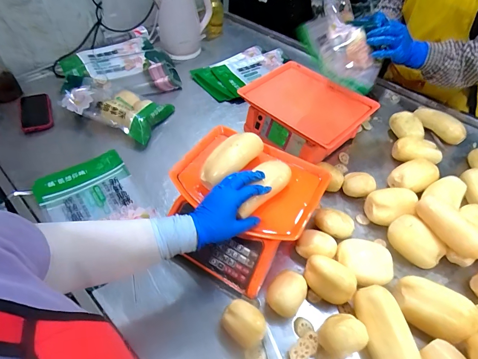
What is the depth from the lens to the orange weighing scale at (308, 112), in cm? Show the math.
Opposite edges: (246, 84), (353, 137)
Physical size across the line of sight: about 32.8 cm
Size in the image = sqrt((353 - 246)^2 + (137 - 84)^2) = 119 px
Focal length: about 300 px
Distance = focal length * physical size / size in the image = 300 * 32.8 / 119 = 82.7 cm
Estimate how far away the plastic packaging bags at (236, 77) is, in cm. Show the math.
Opposite edges: (196, 83), (282, 50)
Physical size across the line of sight: about 32.8 cm
Size in the image = sqrt((282 - 196)^2 + (83 - 50)^2) = 92 px
Distance = focal length * physical size / size in the image = 300 * 32.8 / 92 = 107.0 cm
